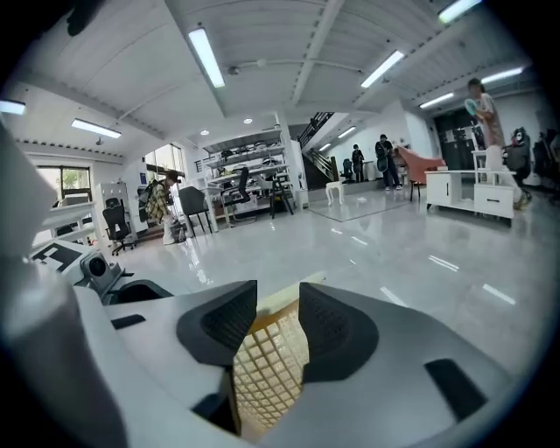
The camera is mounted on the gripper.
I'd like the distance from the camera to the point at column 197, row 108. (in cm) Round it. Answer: 227 cm.
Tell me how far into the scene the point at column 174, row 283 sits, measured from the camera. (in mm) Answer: 716 mm.
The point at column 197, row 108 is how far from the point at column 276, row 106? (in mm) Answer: 2013 mm.
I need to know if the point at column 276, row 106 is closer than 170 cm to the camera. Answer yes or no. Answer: No.
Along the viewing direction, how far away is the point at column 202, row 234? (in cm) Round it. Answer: 213 cm.
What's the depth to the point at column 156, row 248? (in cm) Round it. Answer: 182 cm.
